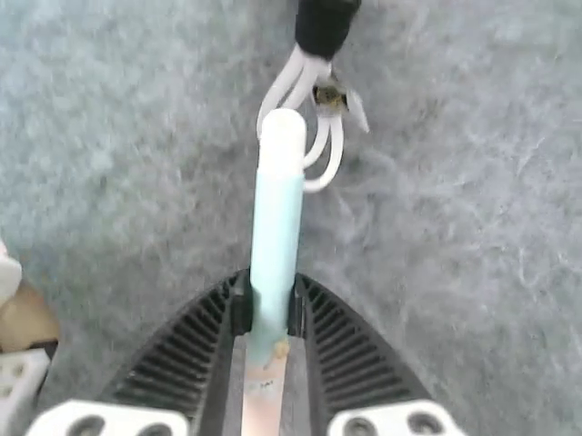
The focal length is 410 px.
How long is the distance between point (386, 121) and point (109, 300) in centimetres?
18.2

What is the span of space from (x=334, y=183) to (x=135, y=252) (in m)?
0.116

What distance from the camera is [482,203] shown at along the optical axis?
23.3 cm

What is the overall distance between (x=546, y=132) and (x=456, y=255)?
0.311 feet

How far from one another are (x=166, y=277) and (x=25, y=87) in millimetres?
155

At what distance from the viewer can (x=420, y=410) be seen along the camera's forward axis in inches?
3.03

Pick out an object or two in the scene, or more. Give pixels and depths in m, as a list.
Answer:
- brown box [24, 320]: 0.211 m

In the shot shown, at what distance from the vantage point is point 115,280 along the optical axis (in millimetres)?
219

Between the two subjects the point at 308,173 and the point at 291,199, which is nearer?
the point at 291,199

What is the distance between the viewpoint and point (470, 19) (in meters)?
0.256

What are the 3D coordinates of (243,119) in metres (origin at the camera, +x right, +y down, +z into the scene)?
(-0.035, -0.060, 0.250)

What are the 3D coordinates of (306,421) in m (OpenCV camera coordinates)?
(0.003, 0.100, 0.204)

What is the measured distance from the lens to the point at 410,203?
9.08 inches

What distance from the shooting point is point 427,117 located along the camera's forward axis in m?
0.241

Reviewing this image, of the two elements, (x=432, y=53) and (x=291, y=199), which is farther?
(x=432, y=53)

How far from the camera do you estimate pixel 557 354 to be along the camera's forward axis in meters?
0.214

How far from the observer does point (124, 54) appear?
0.263 meters

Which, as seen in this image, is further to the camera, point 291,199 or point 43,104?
point 43,104
